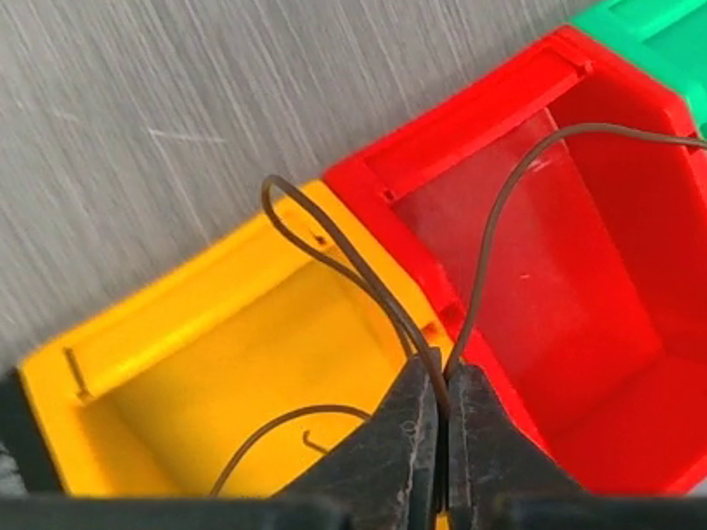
Query: The surface at (203, 482) and the surface at (657, 139): distance? I need it in centimetres. Digits only.
Result: 22.5
Query: please estimate depth for the surface at (629, 196)
I need it in centimetres. Digits only.
Result: 31.4
Query: More than 60 cm between the camera and the surface at (203, 482)? Reply YES or NO.
Result: NO
Query: How big is the depth gap between the surface at (23, 484) and the surface at (453, 413)? I need it in centimetres. Digits only.
Result: 12.9
Query: I want to know how far the surface at (629, 11) is from the camera. I need it in centimetres. Digits only.
Result: 30.3
Query: Tell me the distance from the viewpoint to the surface at (215, 71). I need it in centimetres. Digits only.
Result: 30.2
